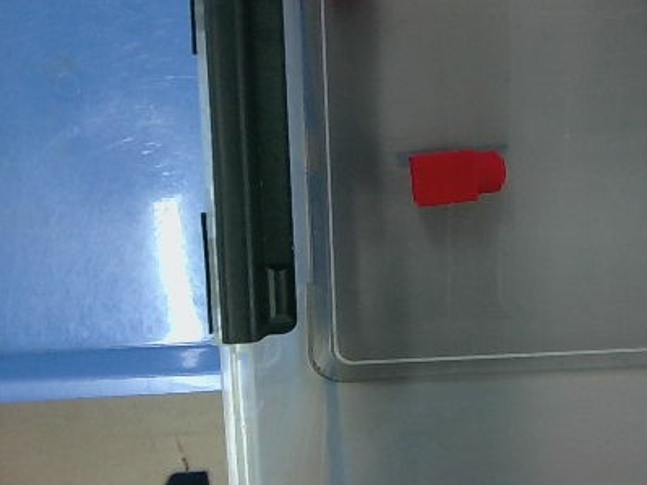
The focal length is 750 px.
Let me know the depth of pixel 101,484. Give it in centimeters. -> I'd say 52.8 centimeters.
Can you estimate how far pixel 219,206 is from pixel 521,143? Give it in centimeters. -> Close to 24.0 centimeters.
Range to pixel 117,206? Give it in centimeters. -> Roughly 49.7 centimeters.
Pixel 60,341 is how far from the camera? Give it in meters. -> About 0.513 meters.
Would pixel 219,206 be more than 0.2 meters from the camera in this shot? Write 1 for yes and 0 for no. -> 1
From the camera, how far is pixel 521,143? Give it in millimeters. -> Depth: 479 millimeters.
